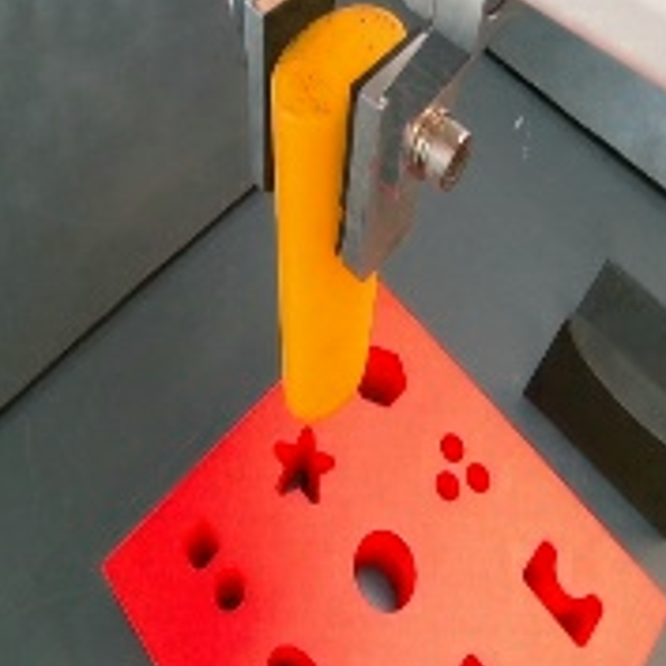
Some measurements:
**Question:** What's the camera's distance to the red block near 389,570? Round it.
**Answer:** Roughly 0.37 meters from the viewpoint.

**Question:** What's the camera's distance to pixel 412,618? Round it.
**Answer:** Roughly 0.33 meters from the viewpoint.

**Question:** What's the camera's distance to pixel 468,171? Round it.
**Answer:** Roughly 0.55 meters from the viewpoint.

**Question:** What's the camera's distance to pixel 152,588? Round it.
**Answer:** Roughly 0.32 meters from the viewpoint.

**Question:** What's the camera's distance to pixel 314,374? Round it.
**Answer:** Roughly 0.18 meters from the viewpoint.

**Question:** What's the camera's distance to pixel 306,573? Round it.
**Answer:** Roughly 0.33 meters from the viewpoint.

